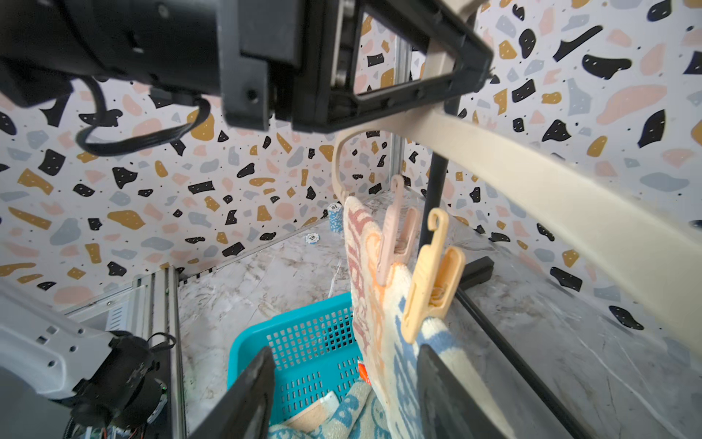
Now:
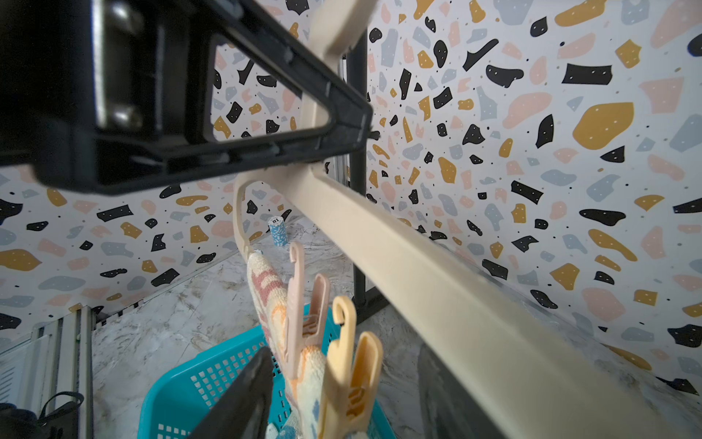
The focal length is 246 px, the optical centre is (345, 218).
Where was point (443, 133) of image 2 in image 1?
[520, 128]
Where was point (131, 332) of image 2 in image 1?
[208, 292]
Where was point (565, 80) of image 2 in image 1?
[688, 70]
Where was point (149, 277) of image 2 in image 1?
[221, 247]
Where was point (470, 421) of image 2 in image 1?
on the gripper
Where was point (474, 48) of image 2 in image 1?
[570, 36]
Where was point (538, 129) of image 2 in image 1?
[643, 126]
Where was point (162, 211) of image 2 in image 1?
[237, 189]
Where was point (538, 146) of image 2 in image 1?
[640, 145]
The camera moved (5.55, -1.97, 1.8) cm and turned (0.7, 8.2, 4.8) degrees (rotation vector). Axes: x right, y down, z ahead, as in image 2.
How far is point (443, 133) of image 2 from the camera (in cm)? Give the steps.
In image 1: (520, 128)
Lens distortion: small
Without the rotation = (520, 128) rotated by (-0.7, -8.2, -4.8) degrees = (464, 127)
Disparity in x = 464 - 443 = 21 px
Pixels from centre = 464 - 345 = 119 px
Depth = (focal length × move right - pixels from centre × move ahead) / disparity = (246 × 5.55 - 119 × 1.8) / 21 = (1365.3 - 214.2) / 21 = 1151.1 / 21 = 54.8 cm
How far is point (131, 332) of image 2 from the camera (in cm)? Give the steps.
In image 1: (208, 292)
Lens distortion: small
Without the rotation = (208, 292) rotated by (-0.7, -8.2, -4.8) degrees = (165, 317)
Disparity in x = 165 - 131 = 34 px
Pixels from centre = 165 - 345 = -180 px
Depth = (focal length × move right - pixels from centre × move ahead) / disparity = (246 × 5.55 - (-180) × 1.8) / 34 = (1365.3 - (-324)) / 34 = 1689.3 / 34 = 49.7 cm
